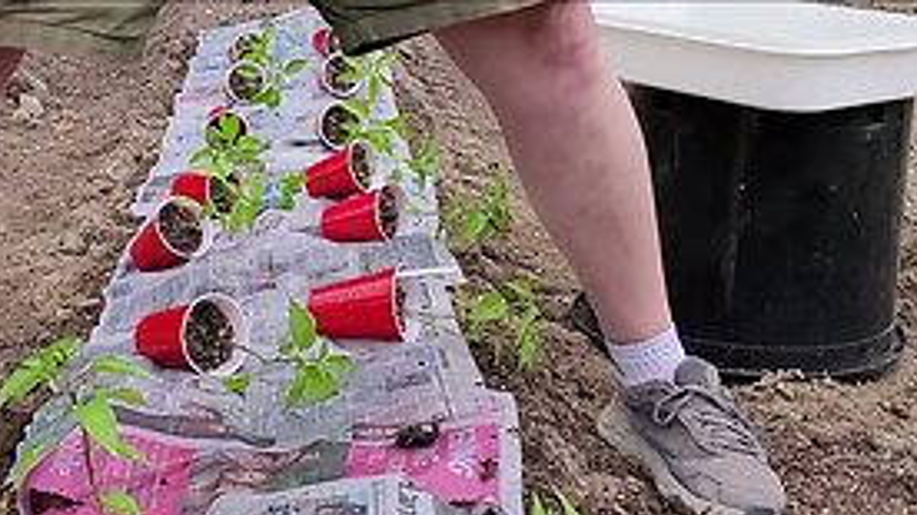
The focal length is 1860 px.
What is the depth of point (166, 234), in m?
3.168
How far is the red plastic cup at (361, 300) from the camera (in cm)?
274.2
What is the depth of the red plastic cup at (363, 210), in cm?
323.2
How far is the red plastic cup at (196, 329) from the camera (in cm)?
266.6
